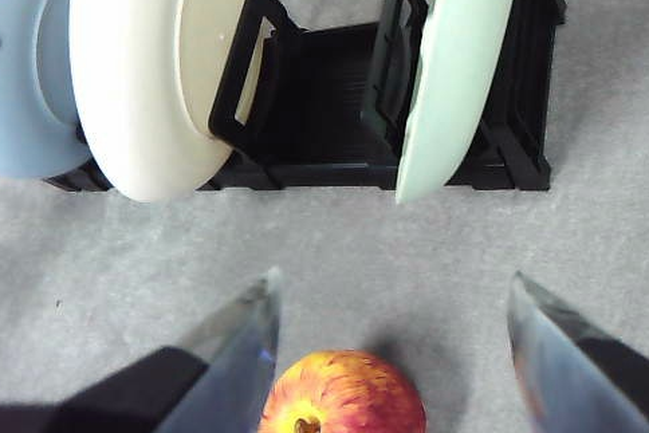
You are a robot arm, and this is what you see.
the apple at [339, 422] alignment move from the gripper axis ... 0.023 m to the left, then 0.113 m down
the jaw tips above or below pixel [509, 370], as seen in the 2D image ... above
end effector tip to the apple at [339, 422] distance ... 0.140 m
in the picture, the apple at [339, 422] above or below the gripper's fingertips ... below
